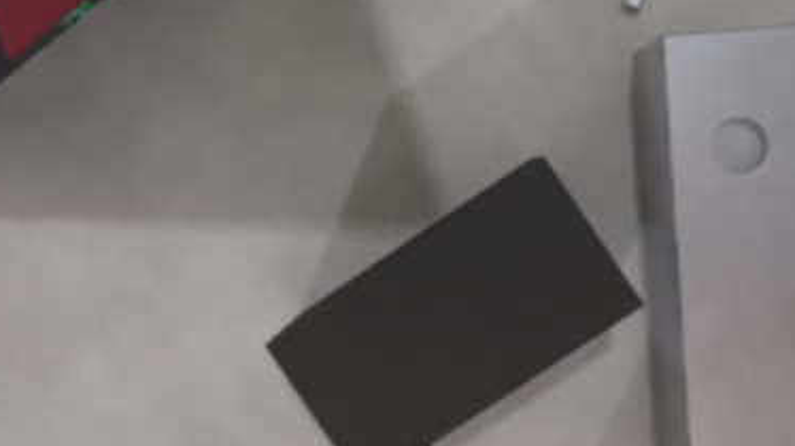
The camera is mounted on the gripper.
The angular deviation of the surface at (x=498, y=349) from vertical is 90°.
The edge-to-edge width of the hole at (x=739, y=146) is 1.2 cm.
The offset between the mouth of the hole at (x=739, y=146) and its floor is 0.3 cm.
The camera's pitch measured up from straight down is 6°.
